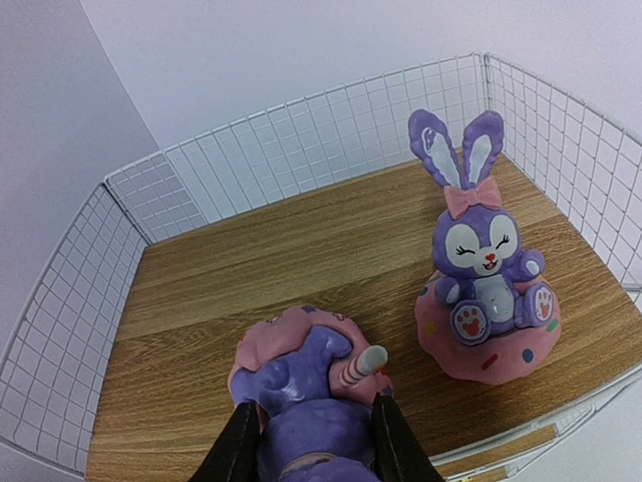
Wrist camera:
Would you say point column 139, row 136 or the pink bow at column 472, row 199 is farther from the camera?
point column 139, row 136
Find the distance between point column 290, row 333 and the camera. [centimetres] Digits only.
10.0
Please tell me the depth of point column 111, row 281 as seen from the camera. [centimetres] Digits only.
21.6
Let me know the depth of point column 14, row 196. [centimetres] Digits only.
41.3
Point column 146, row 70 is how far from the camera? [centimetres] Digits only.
55.7
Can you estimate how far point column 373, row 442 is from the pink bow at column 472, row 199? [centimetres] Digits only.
8.9
